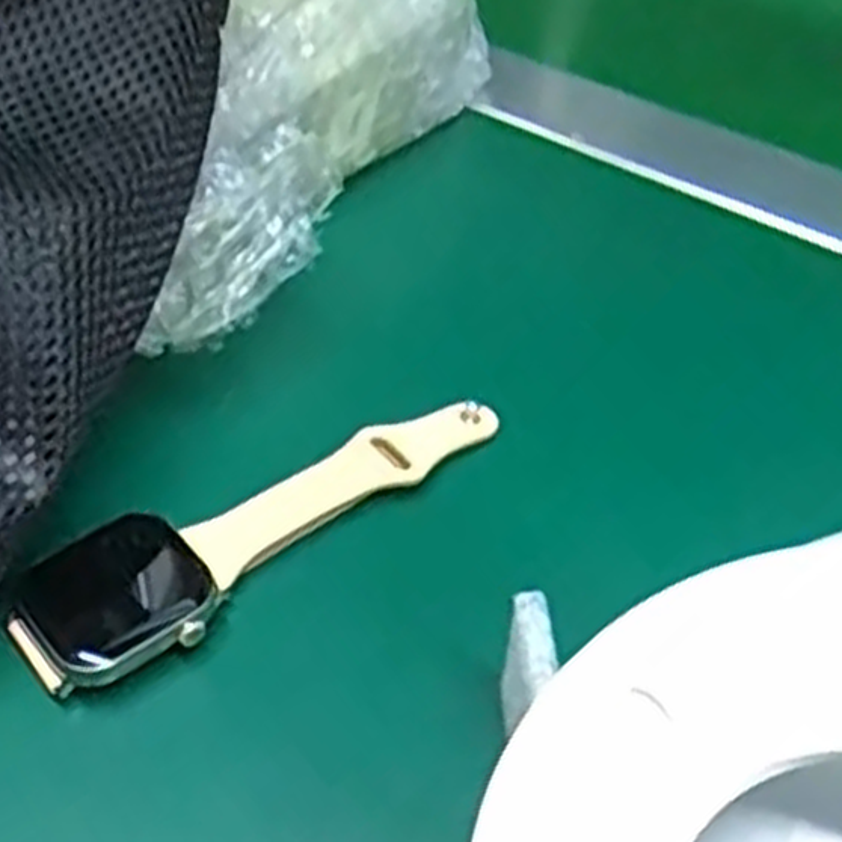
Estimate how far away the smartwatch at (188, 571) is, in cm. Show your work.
Edge pixels: (9, 639), (499, 424)
Physical size ≈ 13.0 cm
Size in pixels = sqrt((499 - 9)^2 + (639 - 424)^2) = 535 px
Focal length ≈ 1200 px
Depth = focal length * physical size / size in pixels = 1200 * 13.0 / 535 = 29.2 cm
